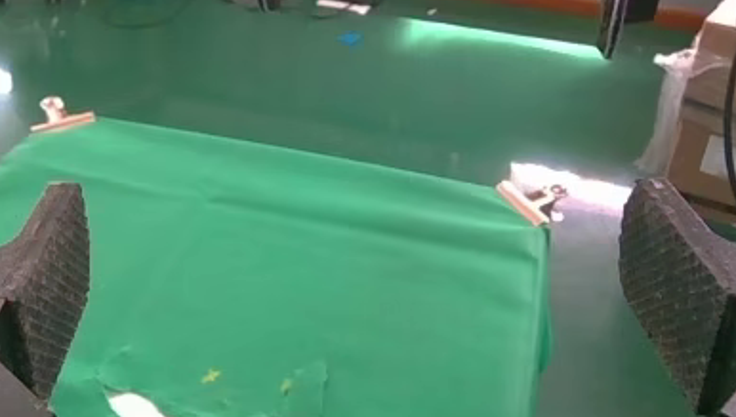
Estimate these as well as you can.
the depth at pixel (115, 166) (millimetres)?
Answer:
881 mm.
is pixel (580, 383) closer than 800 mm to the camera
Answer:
Nope.
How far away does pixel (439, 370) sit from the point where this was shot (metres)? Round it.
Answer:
0.69 m.
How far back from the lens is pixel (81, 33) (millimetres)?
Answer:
3003 mm.
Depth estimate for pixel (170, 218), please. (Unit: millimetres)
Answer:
818 mm.
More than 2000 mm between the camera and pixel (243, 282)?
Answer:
Nope.
